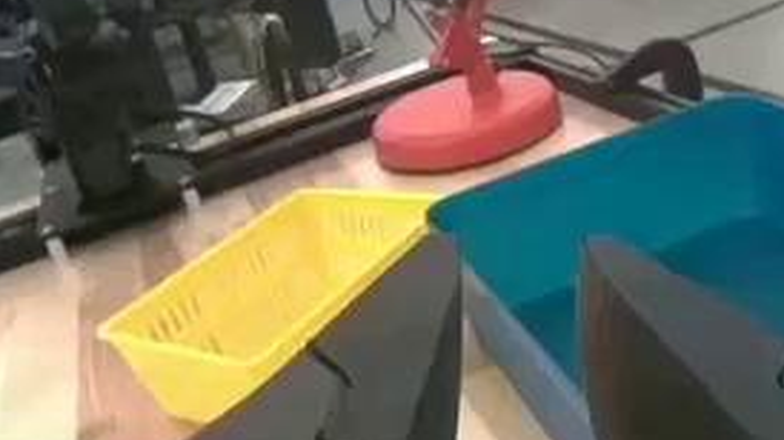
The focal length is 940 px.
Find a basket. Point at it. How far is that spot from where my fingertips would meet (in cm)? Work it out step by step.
Where the fingertips would meet: at (524, 266), depth ≈ 10.9 cm
Basket: at (173, 344), depth ≈ 42.9 cm
Ahead = object depth − fingertip depth = 42.9 − 10.9 = 32.0 cm
Right of the fingertips ≈ -13.1 cm
Down from the fingertips ≈ 9.0 cm
Total distance = √(ahead² + right² + down²) = √(32.0² + (-13.1)² + 9.0²) = 35.7 cm
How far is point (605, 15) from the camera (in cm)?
411.5
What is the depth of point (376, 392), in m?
0.068
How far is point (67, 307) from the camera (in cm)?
62.1
